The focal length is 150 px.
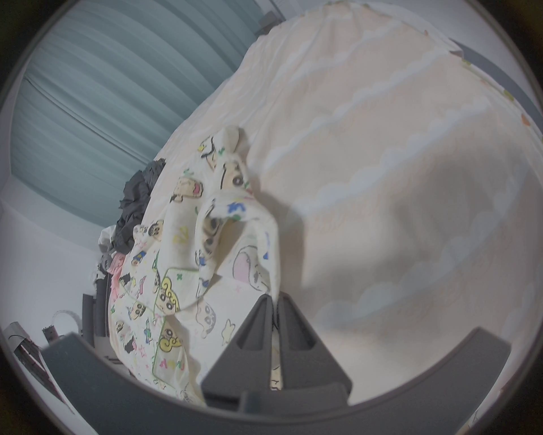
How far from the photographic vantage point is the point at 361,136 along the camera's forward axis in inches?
3.89

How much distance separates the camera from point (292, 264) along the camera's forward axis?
0.323ft

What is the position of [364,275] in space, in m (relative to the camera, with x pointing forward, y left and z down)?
(0.073, -0.054, 0.034)

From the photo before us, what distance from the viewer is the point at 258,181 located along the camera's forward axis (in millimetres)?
144

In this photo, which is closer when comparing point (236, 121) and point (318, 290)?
point (318, 290)

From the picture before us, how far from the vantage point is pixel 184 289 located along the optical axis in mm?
123

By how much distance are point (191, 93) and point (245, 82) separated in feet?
3.579

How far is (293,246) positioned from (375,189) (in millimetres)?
68

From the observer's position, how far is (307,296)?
0.283 feet

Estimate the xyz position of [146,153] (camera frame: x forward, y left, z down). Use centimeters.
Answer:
(114.7, 128.7, -66.2)

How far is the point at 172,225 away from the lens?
151 millimetres

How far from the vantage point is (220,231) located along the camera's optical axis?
5.07 inches

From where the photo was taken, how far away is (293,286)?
93 mm

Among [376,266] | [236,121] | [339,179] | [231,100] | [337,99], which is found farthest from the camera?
[231,100]

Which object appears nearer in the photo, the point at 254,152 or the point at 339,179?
the point at 339,179

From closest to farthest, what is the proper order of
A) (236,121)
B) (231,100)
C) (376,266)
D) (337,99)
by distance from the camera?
(376,266), (337,99), (236,121), (231,100)

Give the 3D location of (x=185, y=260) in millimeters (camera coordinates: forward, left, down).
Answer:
(142, 94, 46)

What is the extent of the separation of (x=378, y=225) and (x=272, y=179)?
95 millimetres

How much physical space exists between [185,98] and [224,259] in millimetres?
1500

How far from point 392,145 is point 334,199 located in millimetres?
63

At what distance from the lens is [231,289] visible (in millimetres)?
109

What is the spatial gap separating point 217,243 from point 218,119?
0.352 metres

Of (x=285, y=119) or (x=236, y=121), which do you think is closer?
(x=285, y=119)
